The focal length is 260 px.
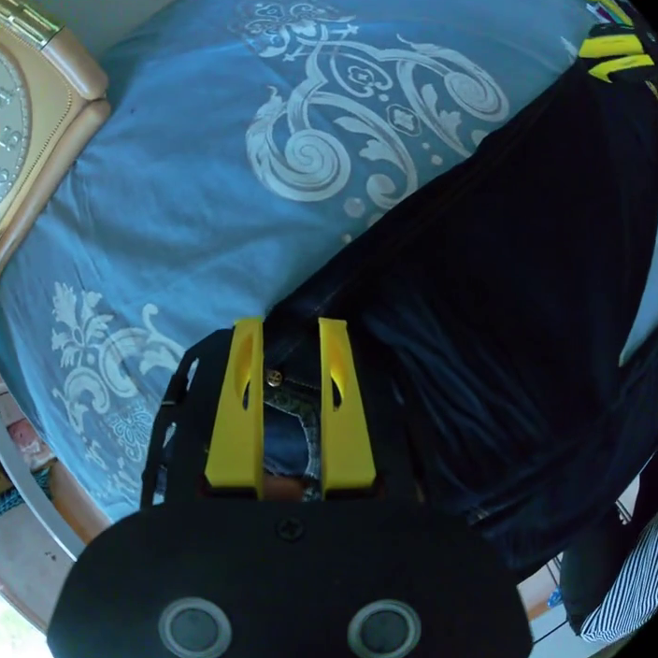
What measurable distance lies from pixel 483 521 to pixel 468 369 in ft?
0.646

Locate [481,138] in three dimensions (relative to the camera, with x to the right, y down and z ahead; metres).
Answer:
(0.151, -0.175, 0.188)

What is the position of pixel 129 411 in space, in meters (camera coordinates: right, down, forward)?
(-0.233, 0.100, 0.244)

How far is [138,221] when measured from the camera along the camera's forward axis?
0.205 metres

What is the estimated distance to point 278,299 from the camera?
218 mm

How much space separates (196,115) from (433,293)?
275mm

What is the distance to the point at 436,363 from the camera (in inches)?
8.08

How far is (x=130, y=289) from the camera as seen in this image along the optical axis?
218 millimetres

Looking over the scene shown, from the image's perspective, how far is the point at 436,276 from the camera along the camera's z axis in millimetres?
193

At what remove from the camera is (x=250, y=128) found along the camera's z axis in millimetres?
190

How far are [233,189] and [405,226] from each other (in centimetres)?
14.8

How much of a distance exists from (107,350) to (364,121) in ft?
1.171

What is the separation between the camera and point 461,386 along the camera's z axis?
0.210m

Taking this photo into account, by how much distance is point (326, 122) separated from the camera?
19.0 cm

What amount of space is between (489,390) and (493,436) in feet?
0.168

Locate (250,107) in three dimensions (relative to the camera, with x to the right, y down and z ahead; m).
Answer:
(-0.065, -0.208, 0.186)

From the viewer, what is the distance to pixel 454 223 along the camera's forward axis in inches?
7.37

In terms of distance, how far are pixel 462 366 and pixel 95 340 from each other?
0.384m
